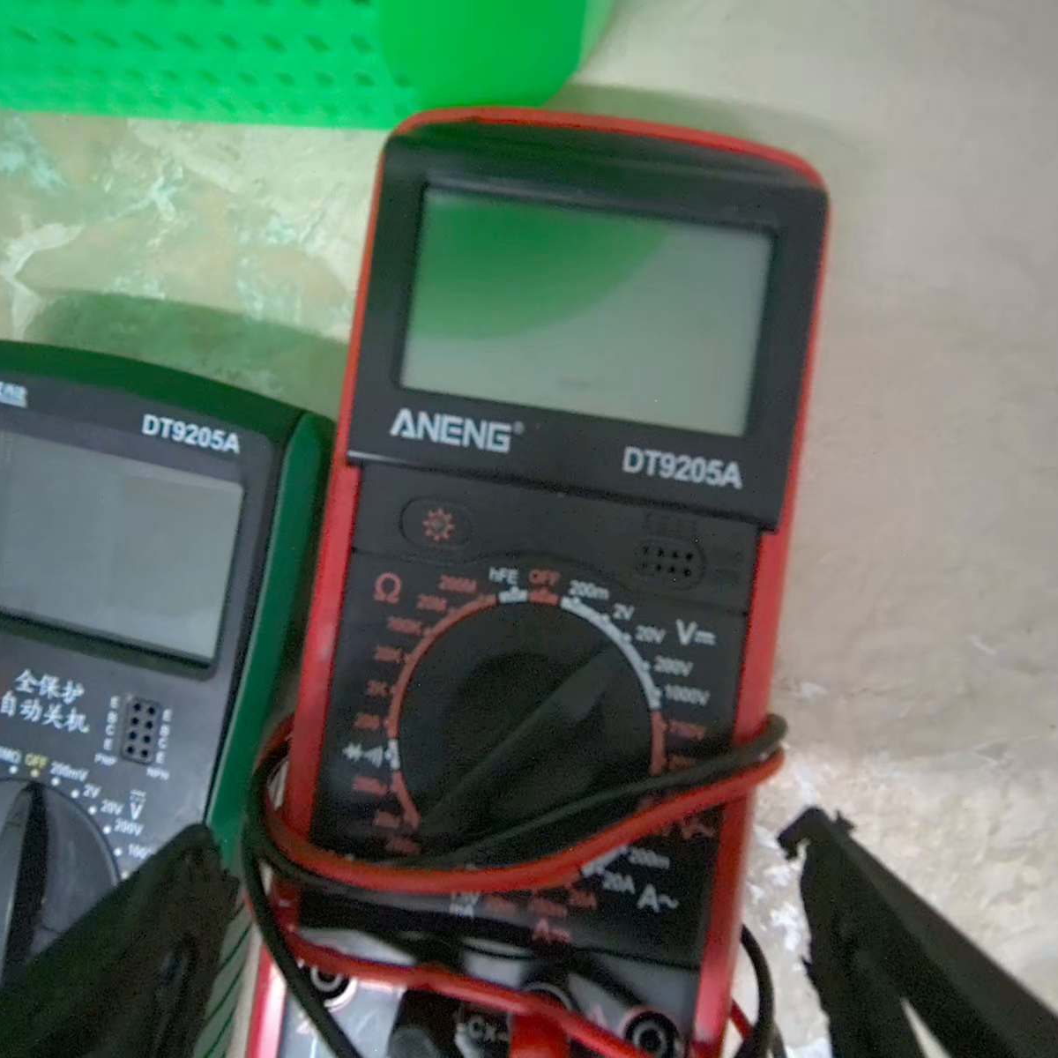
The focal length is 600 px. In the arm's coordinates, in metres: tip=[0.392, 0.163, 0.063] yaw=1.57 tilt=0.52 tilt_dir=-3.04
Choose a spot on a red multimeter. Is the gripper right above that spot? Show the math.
Red multimeter: pixel (552, 575)
Spot straight below the gripper: (513, 857)
Gap right in the image ≈ 0.006 m
Gap up in the image ≈ 0.043 m
Image right, in the arm's axes = (cos(yaw), sin(yaw)) = (cos(1.57), sin(1.57)) = (0.001, 1.000)
Image up, in the arm's axes = (-sin(yaw), cos(yaw)) = (-1.000, 0.001)
Move = gap right × image right + gap up × image up = 0.006 × (0.001, 1.000) + 0.043 × (-1.000, 0.001) = (-0.043, 0.006) m
Goal = tip + move = (0.392, 0.163) + (-0.043, 0.006) = (0.349, 0.169) m
Distance to move = √((-0.043)² + 0.006²) = 0.043 m
Lined up (within 0.02 m)? 0.043 ≥ 0.02, so no
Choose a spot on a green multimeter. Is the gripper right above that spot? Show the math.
Green multimeter: pixel (105, 560)
Spot straight below the gripper: (513, 857)
Gap right in the image ≈ -0.085 m
Gap up in the image ≈ 0.045 m
Image right, in the arm's axes = (cos(yaw), sin(yaw)) = (cos(1.57), sin(1.57)) = (0.001, 1.000)
Image up, in the arm's axes = (-sin(yaw), cos(yaw)) = (-1.000, 0.001)
Move = gap right × image right + gap up × image up = -0.085 × (0.001, 1.000) + 0.045 × (-1.000, 0.001) = (-0.045, -0.085) m
Goal = tip + move = (0.392, 0.163) + (-0.045, -0.085) = (0.347, 0.078) m
Distance to move = √((-0.045)² + (-0.085)²) = 0.096 m
Lined up (within 0.02 m)? 0.096 ≥ 0.02, so no
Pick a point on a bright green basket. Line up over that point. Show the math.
Bright green basket: pixel (205, 60)
Spot straight below the gripper: (513, 857)
Gap right in the image ≈ -0.063 m
Gap up in the image ≈ 0.138 m
Image right, in the arm's axes = (cos(yaw), sin(yaw)) = (cos(1.57), sin(1.57)) = (0.001, 1.000)
Image up, in the arm's axes = (-sin(yaw), cos(yaw)) = (-1.000, 0.001)
Move = gap right × image right + gap up × image up = -0.063 × (0.001, 1.000) + 0.138 × (-1.000, 0.001) = (-0.138, -0.063) m
Goal = tip + move = (0.392, 0.163) + (-0.138, -0.063) = (0.254, 0.100) m
Distance to move = √((-0.138)² + (-0.063)²) = 0.152 m
Already lined up (within 0.02 m)? 0.152 ≥ 0.02, so no
